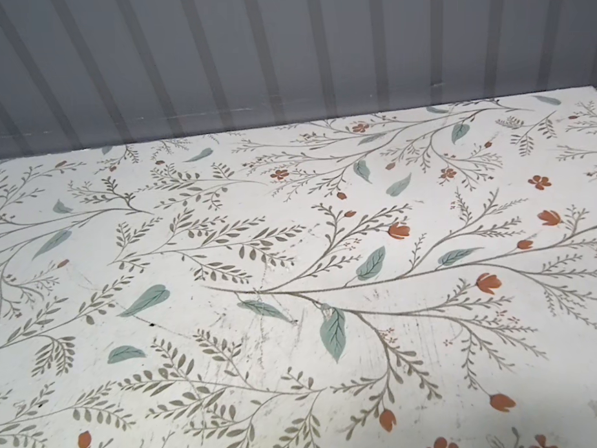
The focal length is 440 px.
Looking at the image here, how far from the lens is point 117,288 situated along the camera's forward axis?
325 millimetres

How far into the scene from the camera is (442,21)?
0.405 metres

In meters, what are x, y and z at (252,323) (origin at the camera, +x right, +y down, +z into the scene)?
(-0.025, 0.057, 0.273)

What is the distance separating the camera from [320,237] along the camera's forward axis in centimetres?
31.6

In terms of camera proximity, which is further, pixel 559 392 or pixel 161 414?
pixel 161 414

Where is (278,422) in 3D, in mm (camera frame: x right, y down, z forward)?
(-8, 94, 221)

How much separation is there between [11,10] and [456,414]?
49.6cm

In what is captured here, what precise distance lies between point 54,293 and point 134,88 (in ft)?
0.760

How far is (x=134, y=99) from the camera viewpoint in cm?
49.7

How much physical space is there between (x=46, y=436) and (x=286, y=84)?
34.1 centimetres

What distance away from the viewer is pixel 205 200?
0.381 meters

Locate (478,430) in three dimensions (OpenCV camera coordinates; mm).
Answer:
(86, 92, 191)

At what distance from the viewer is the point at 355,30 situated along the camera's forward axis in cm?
42.2

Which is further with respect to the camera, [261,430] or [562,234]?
[562,234]

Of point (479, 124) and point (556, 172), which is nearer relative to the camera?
point (556, 172)

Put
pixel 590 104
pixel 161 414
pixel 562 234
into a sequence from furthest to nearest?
pixel 590 104 → pixel 562 234 → pixel 161 414

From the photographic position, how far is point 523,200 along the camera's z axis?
0.972 feet

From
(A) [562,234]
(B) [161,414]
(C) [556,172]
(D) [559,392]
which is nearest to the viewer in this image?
(D) [559,392]

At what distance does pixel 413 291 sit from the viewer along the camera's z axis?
0.854ft

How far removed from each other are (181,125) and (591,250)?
0.417 metres

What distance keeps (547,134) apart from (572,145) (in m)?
0.024

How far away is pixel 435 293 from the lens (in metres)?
0.255

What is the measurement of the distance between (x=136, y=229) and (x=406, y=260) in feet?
0.702
